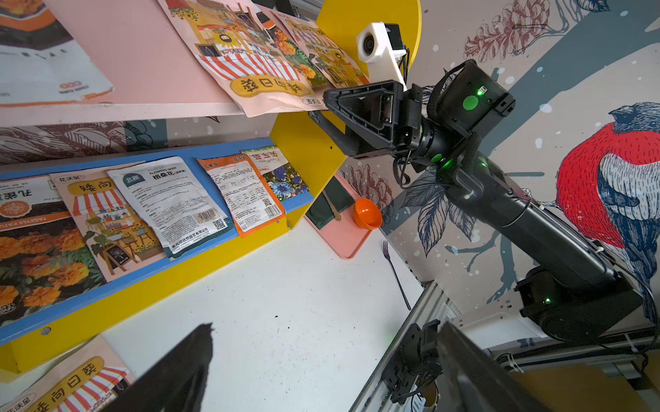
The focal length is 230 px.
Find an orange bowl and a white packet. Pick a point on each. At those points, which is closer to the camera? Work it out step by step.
Orange bowl: at (367, 216), depth ≈ 80.6 cm
White packet: at (159, 186), depth ≈ 37.9 cm
Compare the depths: 37.9 < 80.6
Answer: white packet
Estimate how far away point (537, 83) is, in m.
0.550
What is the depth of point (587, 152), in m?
0.528
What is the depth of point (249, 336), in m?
0.463
